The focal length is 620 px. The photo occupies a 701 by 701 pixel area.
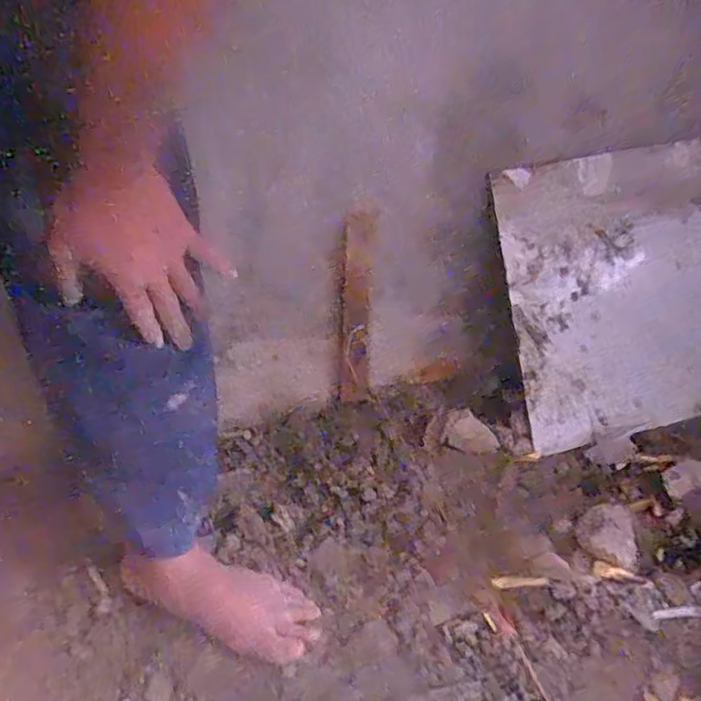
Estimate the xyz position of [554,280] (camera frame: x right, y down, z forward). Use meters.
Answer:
(0.285, -0.098, 0.869)

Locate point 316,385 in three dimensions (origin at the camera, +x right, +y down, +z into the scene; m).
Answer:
(-0.050, 0.051, 0.904)

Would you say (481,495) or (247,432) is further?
(247,432)

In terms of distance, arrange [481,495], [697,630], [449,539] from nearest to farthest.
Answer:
[697,630]
[449,539]
[481,495]

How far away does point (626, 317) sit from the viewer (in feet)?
2.960

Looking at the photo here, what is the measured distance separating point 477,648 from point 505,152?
61.1 cm

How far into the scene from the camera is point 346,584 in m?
0.686

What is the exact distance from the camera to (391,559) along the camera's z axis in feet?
2.361

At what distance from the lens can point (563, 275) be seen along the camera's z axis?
871mm

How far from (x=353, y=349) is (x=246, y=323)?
6.14 inches

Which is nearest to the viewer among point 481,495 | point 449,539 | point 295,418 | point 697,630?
point 697,630

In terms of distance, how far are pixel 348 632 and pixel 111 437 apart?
308 mm

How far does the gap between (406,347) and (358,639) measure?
430 millimetres

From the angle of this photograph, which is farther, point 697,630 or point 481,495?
point 481,495

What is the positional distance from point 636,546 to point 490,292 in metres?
0.381

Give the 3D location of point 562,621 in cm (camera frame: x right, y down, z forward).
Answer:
(21.4, 27.4, 62.9)

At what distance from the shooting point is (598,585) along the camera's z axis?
65.1cm

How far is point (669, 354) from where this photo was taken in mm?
920

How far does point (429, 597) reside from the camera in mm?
663

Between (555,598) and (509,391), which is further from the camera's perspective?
(509,391)

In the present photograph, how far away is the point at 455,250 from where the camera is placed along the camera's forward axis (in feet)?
2.924

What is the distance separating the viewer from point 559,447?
0.891m

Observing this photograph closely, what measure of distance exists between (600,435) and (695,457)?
0.121 m
